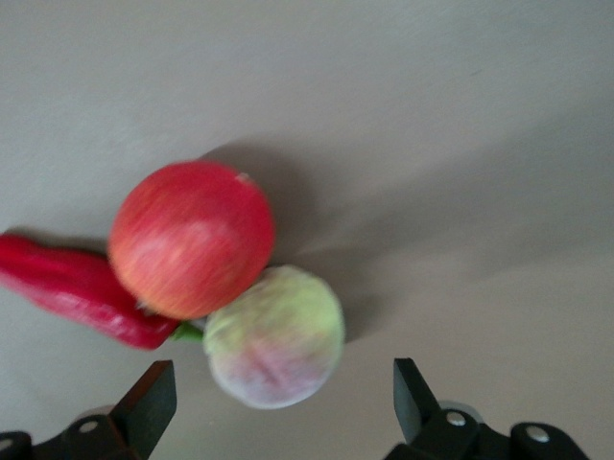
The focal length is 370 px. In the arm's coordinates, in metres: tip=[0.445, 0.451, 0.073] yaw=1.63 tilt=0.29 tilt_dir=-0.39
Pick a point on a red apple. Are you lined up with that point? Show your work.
Red apple: pixel (190, 241)
Spot straight below the gripper: (292, 336)
Offset right in the image ≈ -0.040 m
Offset up in the image ≈ 0.054 m
Image right, in the arm's axes = (cos(yaw), sin(yaw)) = (cos(1.63), sin(1.63)) = (-0.059, 0.998)
Image up, in the arm's axes = (-sin(yaw), cos(yaw)) = (-0.998, -0.059)
Move = offset right × image right + offset up × image up = -0.040 × (-0.059, 0.998) + 0.054 × (-0.998, -0.059) = (-0.052, -0.043) m
New position = tip + move = (0.445, 0.451) + (-0.052, -0.043) = (0.393, 0.408) m
Distance to move = √((-0.052)² + (-0.043)²) = 0.067 m
Lined up (within 0.02 m)? 0.067 ≥ 0.02, so no
